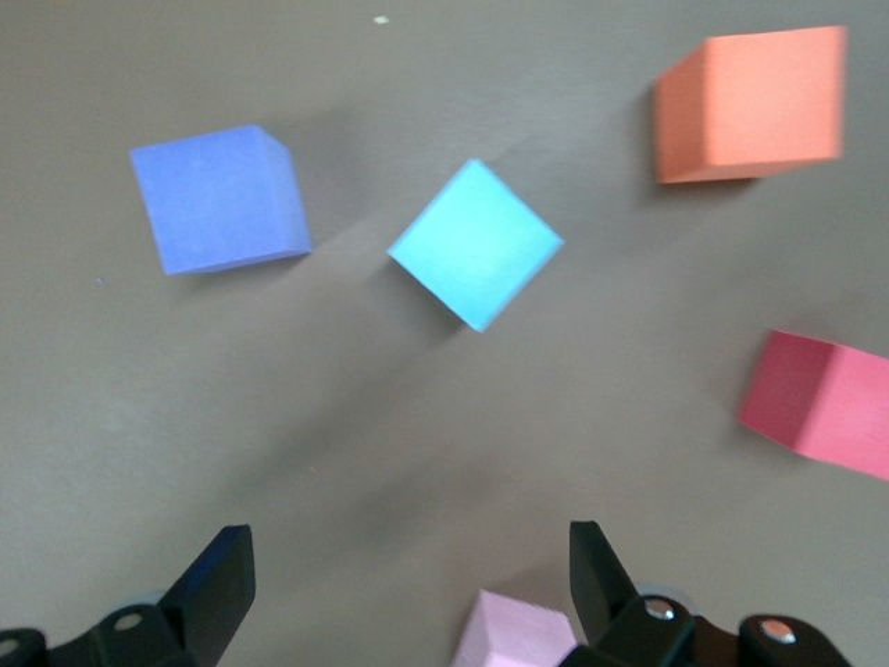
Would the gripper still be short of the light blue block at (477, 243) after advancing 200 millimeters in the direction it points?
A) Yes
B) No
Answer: B
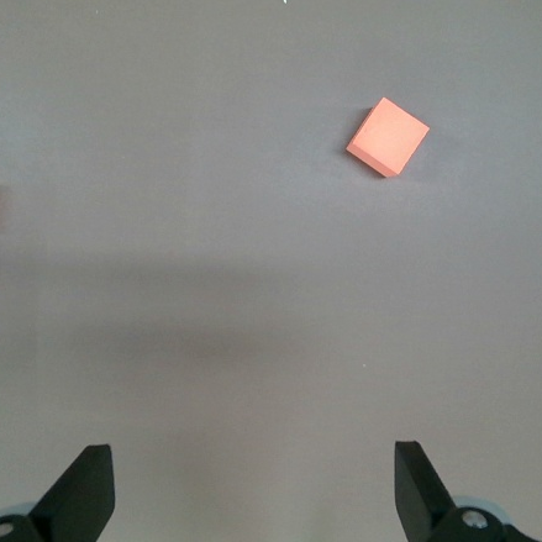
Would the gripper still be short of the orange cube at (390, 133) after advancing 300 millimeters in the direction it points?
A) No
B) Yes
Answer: B
